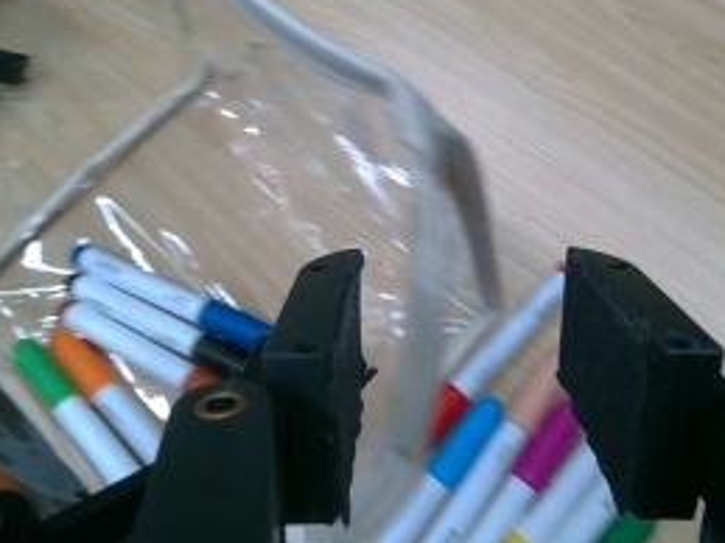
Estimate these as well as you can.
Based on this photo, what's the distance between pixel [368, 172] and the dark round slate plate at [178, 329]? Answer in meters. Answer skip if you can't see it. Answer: skip
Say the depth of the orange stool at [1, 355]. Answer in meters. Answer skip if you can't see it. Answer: skip
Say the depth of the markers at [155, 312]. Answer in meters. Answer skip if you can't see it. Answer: 0.332 m
